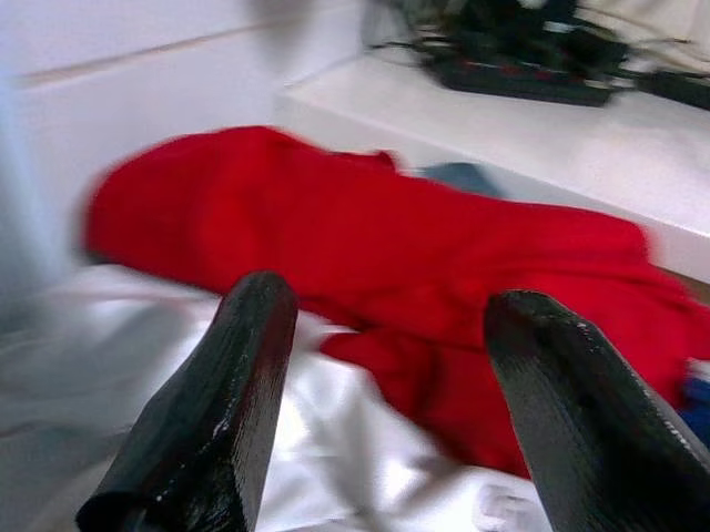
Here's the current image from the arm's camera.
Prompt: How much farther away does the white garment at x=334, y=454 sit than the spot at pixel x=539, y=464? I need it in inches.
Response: 3.1 in

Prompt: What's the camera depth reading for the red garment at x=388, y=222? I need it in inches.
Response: 8.5 in

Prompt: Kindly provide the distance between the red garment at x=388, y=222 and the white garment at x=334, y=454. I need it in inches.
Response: 4.2 in

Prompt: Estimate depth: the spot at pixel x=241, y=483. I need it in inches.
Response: 2.5 in

